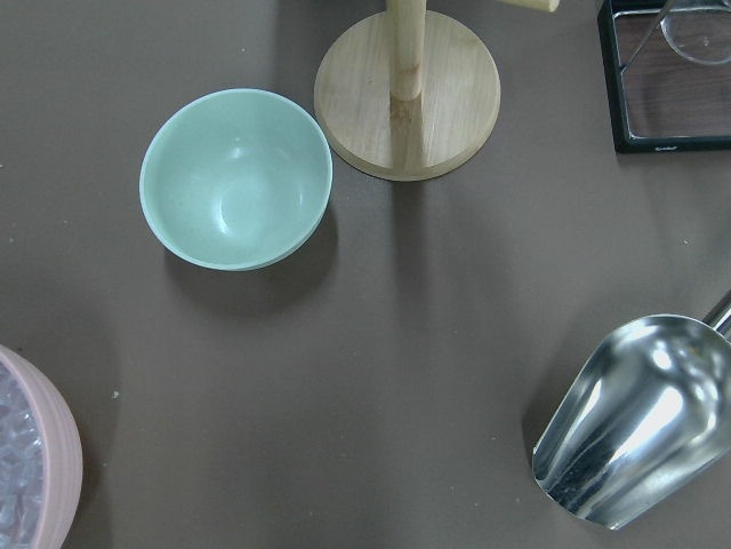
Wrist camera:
When you look at this picture and think about how far things are from the camera, which would you say is nearer, the metal scoop or the surface at (238,136)? Tell me briefly.

the metal scoop

How far is the pale green bowl from me, looking through this camera? Roughly is fine. Tell me briefly.

Depth: 0.42 meters.

Can you see the wooden stand? (Y/N)

Y

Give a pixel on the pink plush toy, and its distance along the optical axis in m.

I can't find the pink plush toy in this picture.

Checking: how far is the surface at (80,363) from my camera right now? Roughly is fine. Answer in a sentence.

The surface at (80,363) sits about 0.40 meters away.

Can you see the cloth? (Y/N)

N

What's the depth of the surface at (609,353) in this frame? Roughly is fine. Tell me briefly.

0.35 meters or so.

